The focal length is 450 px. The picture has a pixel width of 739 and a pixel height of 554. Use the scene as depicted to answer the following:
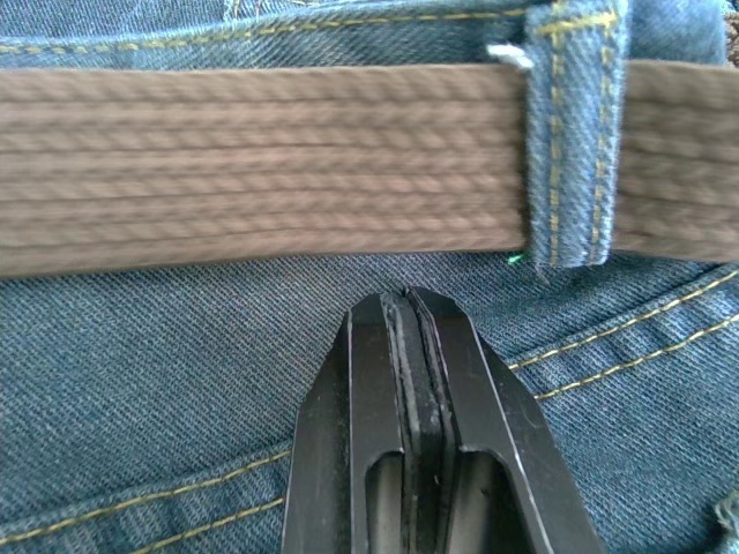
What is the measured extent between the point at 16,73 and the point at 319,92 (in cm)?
5.3

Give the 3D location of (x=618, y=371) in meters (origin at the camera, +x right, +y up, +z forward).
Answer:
(0.051, -0.020, 0.091)

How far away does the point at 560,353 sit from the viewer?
0.091 m

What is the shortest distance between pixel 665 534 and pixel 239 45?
125 mm

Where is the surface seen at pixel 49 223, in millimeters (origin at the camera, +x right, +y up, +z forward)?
(-55, 9, 77)

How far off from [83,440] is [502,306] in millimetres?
87

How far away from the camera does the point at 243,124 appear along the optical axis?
0.240ft

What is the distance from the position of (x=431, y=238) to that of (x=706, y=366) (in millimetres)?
63

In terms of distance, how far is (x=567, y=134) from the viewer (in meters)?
0.069

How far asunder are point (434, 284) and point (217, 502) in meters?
0.060

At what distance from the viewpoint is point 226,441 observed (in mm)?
88

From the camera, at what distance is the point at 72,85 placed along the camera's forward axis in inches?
2.98

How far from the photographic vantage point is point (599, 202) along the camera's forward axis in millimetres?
77

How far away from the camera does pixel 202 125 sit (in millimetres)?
73

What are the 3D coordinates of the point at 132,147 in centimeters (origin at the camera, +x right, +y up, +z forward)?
(-3.9, 2.1, 7.4)

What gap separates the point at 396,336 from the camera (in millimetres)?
73

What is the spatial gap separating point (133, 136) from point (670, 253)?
0.099 m

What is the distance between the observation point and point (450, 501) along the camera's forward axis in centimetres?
6.1
